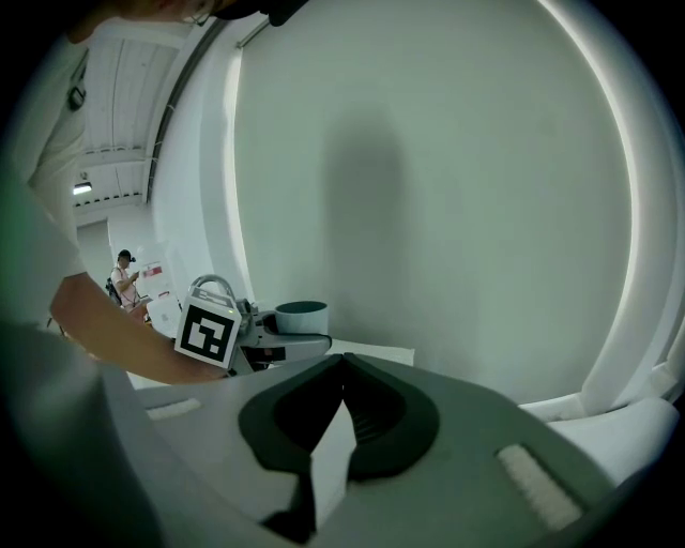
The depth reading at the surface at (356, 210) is 16.7 inches.
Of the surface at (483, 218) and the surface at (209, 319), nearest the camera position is the surface at (209, 319).
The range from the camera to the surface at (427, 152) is 12.1 inches.
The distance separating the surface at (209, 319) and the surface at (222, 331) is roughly 0.7 inches.
